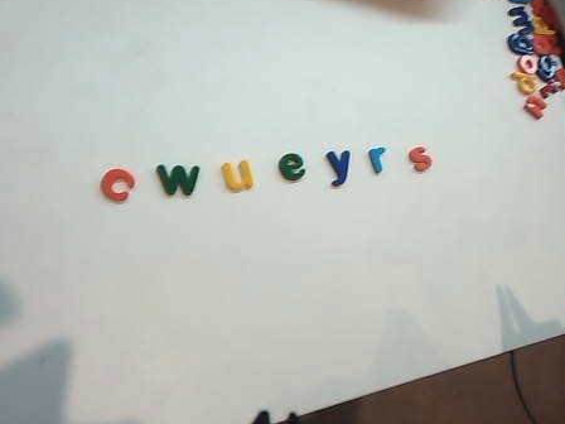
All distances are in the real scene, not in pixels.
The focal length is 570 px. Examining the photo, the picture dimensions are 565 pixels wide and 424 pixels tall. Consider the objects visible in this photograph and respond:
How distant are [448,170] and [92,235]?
1.093 feet

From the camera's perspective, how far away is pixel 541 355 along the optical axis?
4.908ft

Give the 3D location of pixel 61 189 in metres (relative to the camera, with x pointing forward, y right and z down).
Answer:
(0.431, -0.159, -0.016)

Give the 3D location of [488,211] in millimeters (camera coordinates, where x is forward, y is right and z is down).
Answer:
(563, 208, -1)

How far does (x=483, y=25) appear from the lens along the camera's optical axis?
62.8 cm

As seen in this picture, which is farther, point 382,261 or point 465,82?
point 465,82

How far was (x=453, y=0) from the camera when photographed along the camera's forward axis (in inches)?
24.45

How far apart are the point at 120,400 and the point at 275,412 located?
0.113 metres

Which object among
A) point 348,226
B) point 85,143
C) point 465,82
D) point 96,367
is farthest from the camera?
point 465,82

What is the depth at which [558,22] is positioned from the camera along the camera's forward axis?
66.2 centimetres

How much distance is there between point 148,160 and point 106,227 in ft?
0.202

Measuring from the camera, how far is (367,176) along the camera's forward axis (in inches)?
20.63

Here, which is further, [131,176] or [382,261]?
[382,261]

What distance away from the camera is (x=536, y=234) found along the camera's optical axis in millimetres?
577

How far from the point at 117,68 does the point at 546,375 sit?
4.669 ft

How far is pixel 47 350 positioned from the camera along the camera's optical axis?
40.2cm

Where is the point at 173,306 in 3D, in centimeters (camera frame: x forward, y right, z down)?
(43.6, -8.1, 7.0)

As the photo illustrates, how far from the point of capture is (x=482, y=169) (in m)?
0.574

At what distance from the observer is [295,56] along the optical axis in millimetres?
531

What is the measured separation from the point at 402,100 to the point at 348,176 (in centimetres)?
10.8

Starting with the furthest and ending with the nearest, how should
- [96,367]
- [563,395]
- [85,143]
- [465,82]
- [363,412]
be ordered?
[563,395]
[363,412]
[465,82]
[85,143]
[96,367]

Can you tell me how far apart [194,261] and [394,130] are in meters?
0.233

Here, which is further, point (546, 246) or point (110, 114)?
point (546, 246)
